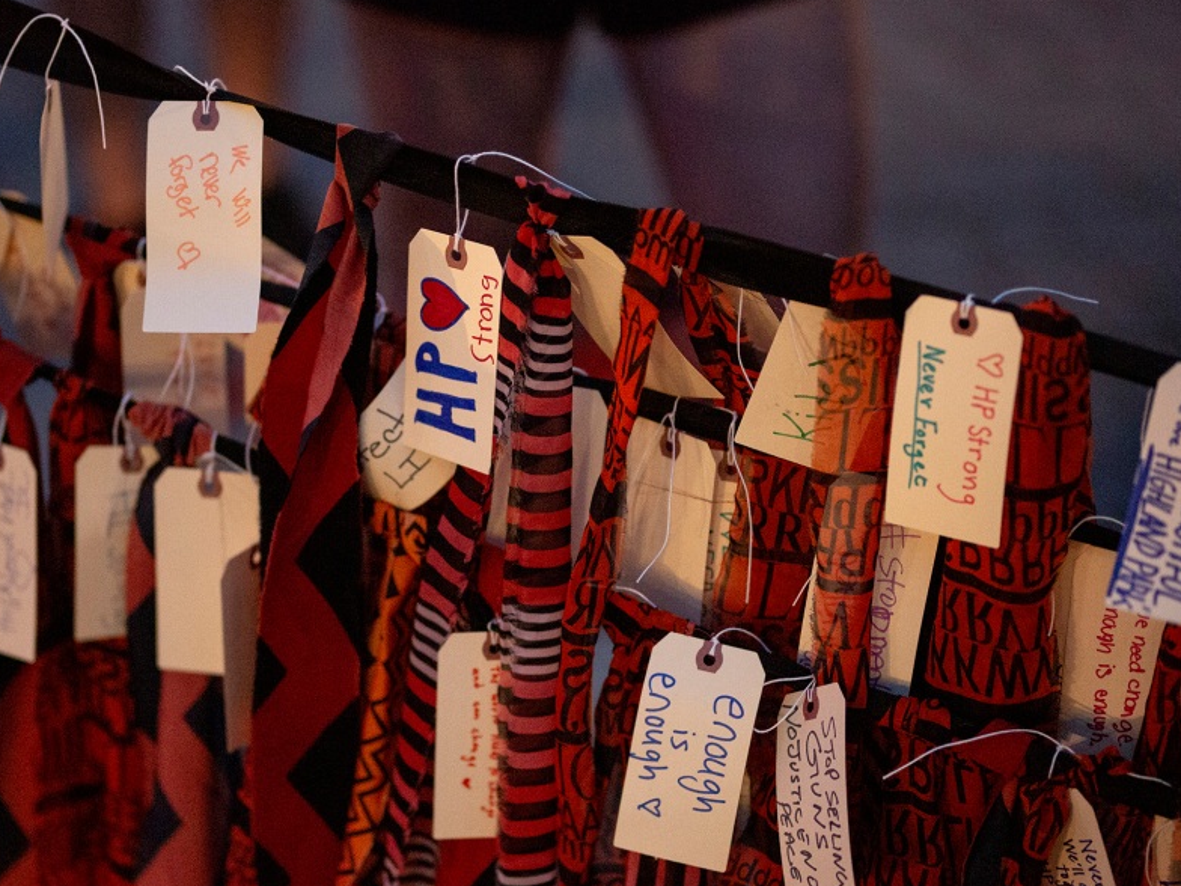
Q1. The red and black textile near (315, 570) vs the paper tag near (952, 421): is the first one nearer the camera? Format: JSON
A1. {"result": false}

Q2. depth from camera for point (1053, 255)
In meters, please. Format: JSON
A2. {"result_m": 1.357}

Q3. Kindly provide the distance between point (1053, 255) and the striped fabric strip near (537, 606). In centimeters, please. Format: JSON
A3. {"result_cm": 56.3}

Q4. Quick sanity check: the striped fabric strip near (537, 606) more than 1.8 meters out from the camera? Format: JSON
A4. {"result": false}

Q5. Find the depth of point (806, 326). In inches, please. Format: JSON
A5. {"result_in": 36.3}

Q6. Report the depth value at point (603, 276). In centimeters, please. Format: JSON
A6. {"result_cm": 98.3}

